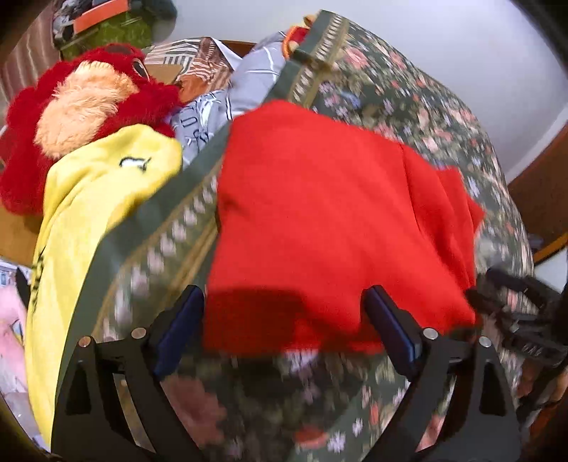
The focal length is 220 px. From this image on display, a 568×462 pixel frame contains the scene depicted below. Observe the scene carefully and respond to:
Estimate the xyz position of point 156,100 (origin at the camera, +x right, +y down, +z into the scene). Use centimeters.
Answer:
(-16.2, -16.4, 20.7)

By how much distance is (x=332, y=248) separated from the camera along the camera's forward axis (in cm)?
12.0

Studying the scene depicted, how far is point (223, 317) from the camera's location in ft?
0.326

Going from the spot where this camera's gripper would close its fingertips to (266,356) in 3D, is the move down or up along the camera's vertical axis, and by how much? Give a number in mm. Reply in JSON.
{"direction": "down", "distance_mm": 45}

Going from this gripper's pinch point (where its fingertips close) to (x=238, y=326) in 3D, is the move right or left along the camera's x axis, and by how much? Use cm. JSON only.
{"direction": "left", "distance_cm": 2.3}

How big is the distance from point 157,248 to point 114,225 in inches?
1.22

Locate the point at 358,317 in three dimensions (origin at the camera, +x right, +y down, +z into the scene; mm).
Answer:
(40, 48, 107)

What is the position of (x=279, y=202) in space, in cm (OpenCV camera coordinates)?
(-0.2, -1.6, 12.5)

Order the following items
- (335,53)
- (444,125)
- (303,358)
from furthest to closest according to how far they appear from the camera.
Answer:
(444,125), (335,53), (303,358)

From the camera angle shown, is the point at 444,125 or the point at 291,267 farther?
the point at 444,125

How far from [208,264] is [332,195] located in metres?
0.090

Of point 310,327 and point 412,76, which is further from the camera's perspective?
point 412,76

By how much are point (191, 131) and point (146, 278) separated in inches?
9.54

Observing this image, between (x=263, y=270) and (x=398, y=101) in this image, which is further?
(x=398, y=101)

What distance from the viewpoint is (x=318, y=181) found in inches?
5.48

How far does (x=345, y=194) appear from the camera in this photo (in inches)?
5.60

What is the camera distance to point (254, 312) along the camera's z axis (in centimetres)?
10.1

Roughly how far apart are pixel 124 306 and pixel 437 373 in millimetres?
133

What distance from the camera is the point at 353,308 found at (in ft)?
0.354

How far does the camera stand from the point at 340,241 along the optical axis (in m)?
0.124

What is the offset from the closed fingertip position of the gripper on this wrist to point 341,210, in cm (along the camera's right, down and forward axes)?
(3.7, -4.7, 0.4)

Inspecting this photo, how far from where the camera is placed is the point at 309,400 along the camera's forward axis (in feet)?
0.355

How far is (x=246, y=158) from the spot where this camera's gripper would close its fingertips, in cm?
9.0

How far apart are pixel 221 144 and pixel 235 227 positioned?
0.420 ft

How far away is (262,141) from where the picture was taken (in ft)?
0.493

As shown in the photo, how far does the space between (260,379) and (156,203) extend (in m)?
0.131

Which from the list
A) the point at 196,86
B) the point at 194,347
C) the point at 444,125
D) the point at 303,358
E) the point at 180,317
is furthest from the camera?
the point at 196,86
